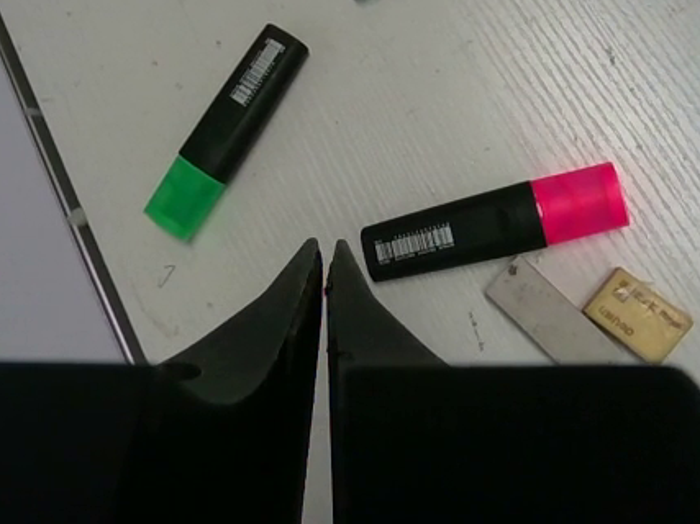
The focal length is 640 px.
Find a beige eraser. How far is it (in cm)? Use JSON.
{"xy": [623, 308], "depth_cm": 24.1}
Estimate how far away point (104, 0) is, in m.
0.33
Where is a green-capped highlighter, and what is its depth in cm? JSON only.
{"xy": [212, 156], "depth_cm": 28.8}
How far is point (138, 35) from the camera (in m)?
0.32
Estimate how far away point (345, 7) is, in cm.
29.5
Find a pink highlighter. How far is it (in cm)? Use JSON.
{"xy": [528, 215], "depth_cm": 24.9}
